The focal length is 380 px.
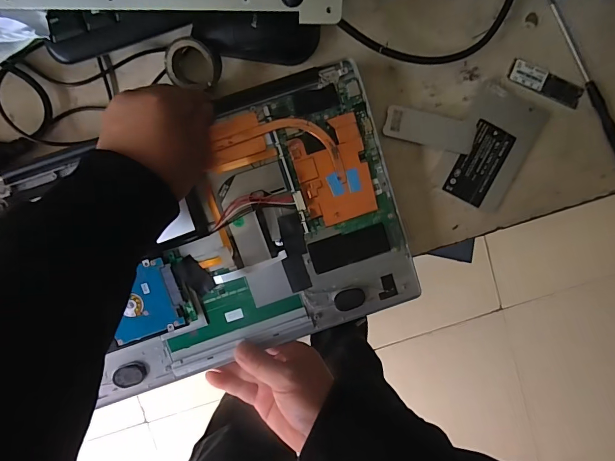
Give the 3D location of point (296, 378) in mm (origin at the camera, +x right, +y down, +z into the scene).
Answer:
(-10, 128, 329)

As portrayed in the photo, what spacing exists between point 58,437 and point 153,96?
21.1 cm

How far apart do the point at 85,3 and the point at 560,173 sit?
0.451 meters

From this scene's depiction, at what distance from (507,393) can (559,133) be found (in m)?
1.183

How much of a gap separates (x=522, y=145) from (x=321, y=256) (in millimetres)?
226

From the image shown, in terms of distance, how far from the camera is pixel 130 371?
1.139ft

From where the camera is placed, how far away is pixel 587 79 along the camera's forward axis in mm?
381

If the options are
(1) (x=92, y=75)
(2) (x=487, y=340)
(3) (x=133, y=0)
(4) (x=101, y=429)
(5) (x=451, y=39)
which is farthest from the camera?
(2) (x=487, y=340)

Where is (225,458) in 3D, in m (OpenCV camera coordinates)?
(-0.107, 0.296, 0.491)

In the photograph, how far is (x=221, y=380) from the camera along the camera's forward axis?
36.7 cm

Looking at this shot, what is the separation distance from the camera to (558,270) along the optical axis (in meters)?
1.292

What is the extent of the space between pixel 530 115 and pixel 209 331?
1.217 ft

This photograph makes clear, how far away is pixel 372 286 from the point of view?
36.9cm

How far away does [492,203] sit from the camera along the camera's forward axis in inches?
15.26

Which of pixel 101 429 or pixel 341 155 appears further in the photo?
pixel 101 429

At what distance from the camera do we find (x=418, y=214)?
1.264 feet

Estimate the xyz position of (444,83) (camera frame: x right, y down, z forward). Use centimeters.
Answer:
(13.1, -14.1, 37.4)

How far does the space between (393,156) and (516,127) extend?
0.122 meters

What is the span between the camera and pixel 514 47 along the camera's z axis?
37.5 centimetres

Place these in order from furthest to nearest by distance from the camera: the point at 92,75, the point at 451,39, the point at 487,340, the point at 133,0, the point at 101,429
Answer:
the point at 487,340
the point at 101,429
the point at 451,39
the point at 92,75
the point at 133,0

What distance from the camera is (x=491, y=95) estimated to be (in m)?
0.376

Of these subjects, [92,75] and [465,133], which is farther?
[465,133]
